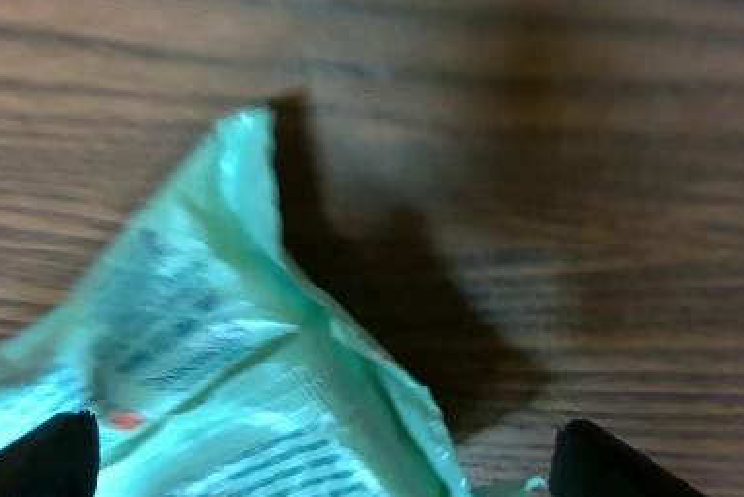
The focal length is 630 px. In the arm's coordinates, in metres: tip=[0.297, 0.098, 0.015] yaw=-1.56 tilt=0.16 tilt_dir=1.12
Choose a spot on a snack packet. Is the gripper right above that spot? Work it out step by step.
Snack packet: at (279, 464)
Going straight down, the gripper lands at: (335, 411)
Gap right in the image ≈ -0.009 m
Gap up in the image ≈ -0.012 m
Image right, in the arm's axes = (cos(yaw), sin(yaw)) = (cos(-1.56), sin(-1.56)) = (0.011, -1.000)
Image up, in the arm's axes = (-sin(yaw), cos(yaw)) = (1.000, 0.011)
Move = gap right * image right + gap up * image up = -0.009 * (0.011, -1.000) + (-0.012) * (1.000, 0.011) = (-0.012, 0.009) m
New position = tip + move = (0.297, 0.098) + (-0.012, 0.009) = (0.285, 0.107) m
Distance to move = sqrt((-0.012)^2 + 0.009^2) = 0.015 m
Lined up (within 0.02 m)? 0.015 < 0.02, so yes
